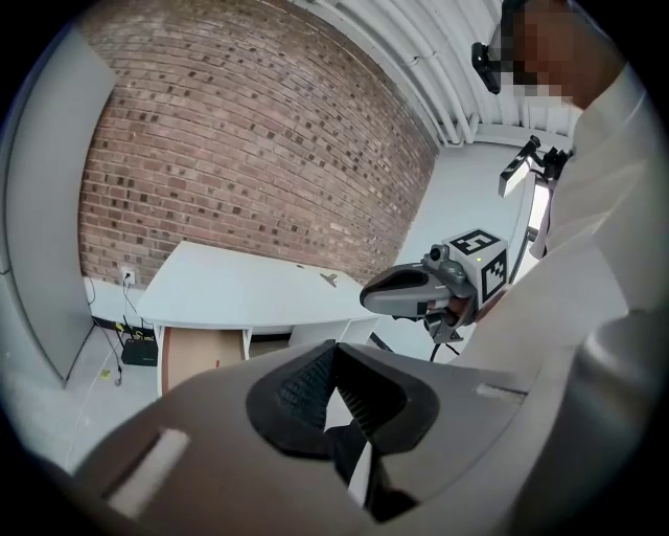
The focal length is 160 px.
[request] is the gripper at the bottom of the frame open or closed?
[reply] Open
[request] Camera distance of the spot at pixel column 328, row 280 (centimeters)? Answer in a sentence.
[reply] As far as I can tell, the spot at pixel column 328, row 280 is 105.1 centimeters from the camera.
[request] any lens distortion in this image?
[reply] Yes, strong fisheye with dark corners
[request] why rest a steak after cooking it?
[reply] So it keeps more of its juices
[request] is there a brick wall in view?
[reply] Yes, there is
